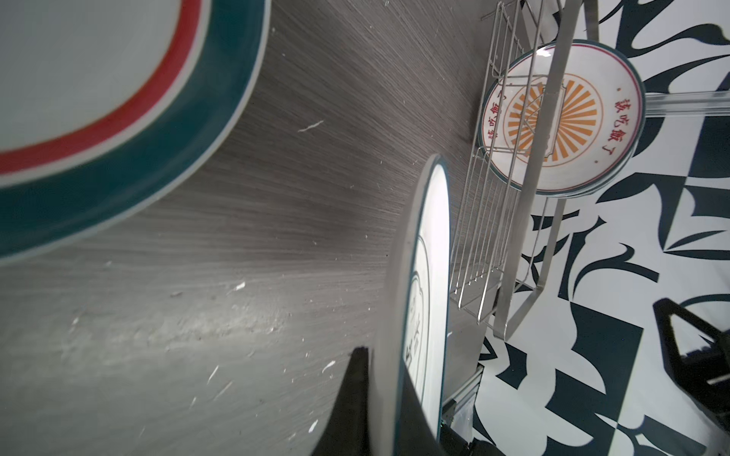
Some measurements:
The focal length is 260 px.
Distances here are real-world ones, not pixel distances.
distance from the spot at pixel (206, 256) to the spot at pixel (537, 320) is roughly 79.5 cm
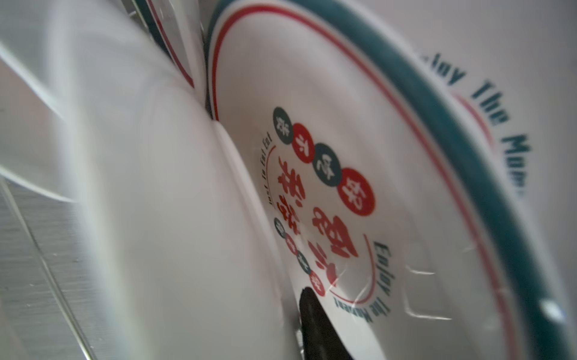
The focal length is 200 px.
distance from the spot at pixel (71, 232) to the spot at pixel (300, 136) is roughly 26.0 cm
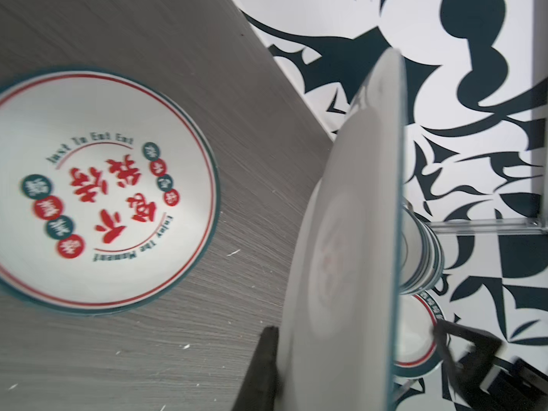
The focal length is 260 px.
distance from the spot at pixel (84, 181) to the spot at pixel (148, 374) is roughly 19.3 cm
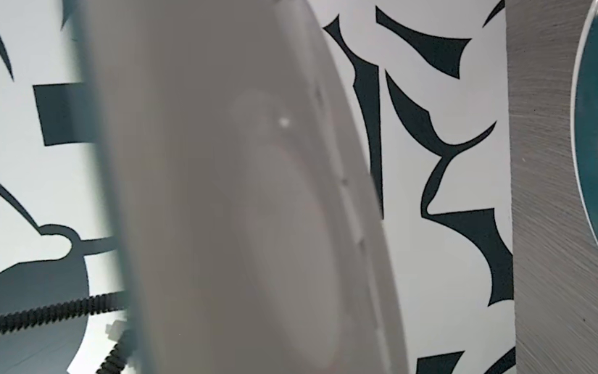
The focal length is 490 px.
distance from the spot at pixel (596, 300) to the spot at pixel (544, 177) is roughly 10.8 cm
